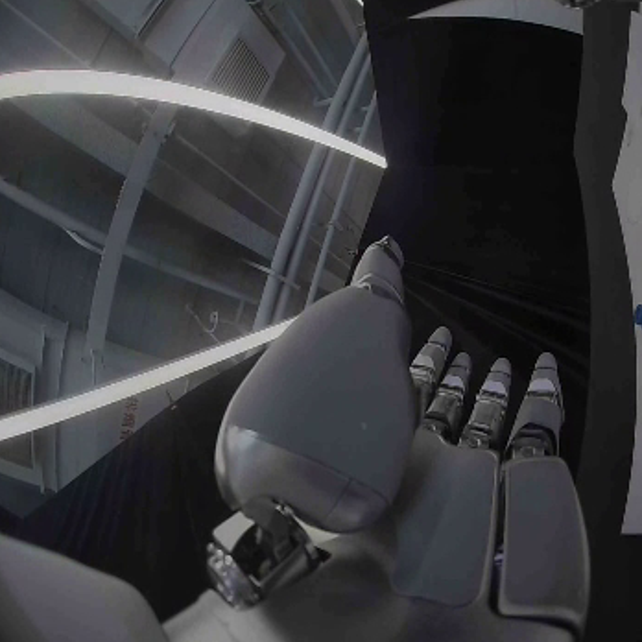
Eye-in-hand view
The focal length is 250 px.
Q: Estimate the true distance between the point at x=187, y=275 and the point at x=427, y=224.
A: ~2.34 m
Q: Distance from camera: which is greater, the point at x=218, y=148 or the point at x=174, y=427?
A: The point at x=218, y=148
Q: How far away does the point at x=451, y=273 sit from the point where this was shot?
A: ~1.18 m
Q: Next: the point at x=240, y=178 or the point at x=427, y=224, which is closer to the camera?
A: The point at x=427, y=224
